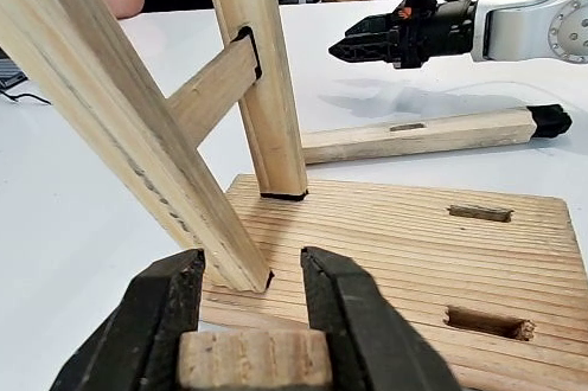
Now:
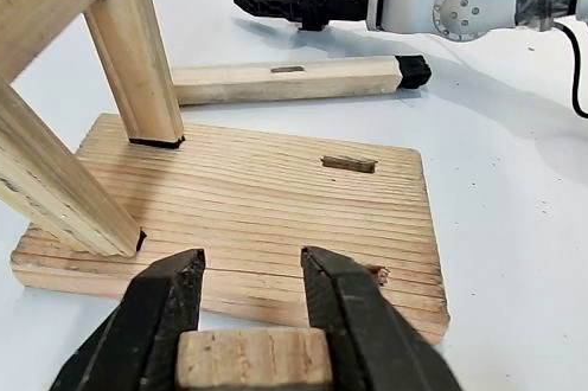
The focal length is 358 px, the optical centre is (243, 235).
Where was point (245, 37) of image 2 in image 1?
[363, 102]
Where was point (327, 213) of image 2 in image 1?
[457, 262]
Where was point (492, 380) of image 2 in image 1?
out of view
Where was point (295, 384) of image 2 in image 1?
on the gripper
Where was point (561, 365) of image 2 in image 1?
out of view
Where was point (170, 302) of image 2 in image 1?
on the gripper
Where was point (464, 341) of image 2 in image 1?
out of view
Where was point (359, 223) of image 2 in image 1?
[496, 273]
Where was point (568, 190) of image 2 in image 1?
out of view
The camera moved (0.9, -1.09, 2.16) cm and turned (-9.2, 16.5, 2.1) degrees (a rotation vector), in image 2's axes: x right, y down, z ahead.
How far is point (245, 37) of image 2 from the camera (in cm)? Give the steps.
Match in image 1: (363, 102)
Lens distortion: small
Corrected for the turn = (363, 102) rotated by (9.2, -16.5, -2.1) degrees = (254, 38)
Disparity in x = 254 - 245 = 9 px, too small to triangulate
Estimated depth ≈ 37.1 cm
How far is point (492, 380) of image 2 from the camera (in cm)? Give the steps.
Match in image 1: out of view, so can't triangulate
Estimated depth ≈ 18.3 cm
